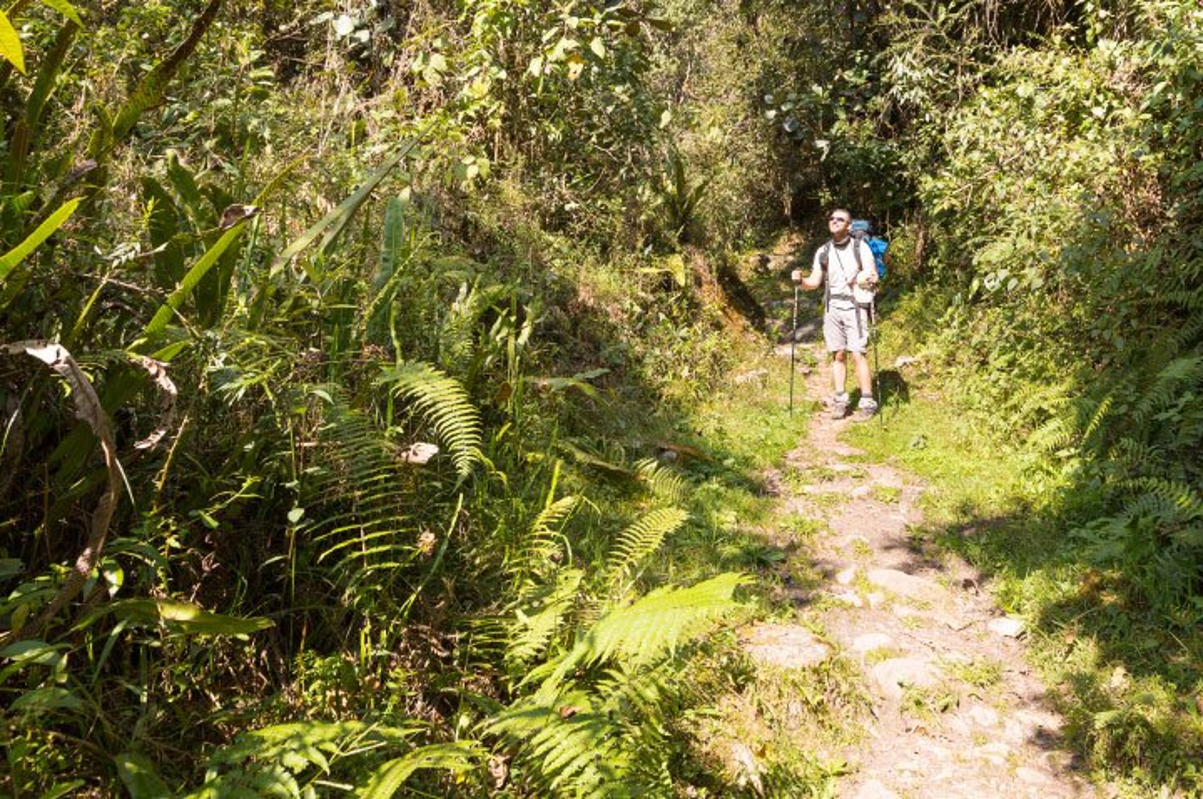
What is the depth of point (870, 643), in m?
4.24
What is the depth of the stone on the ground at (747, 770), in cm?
309.4
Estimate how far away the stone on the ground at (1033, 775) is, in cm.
338.5
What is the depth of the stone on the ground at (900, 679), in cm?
395.5
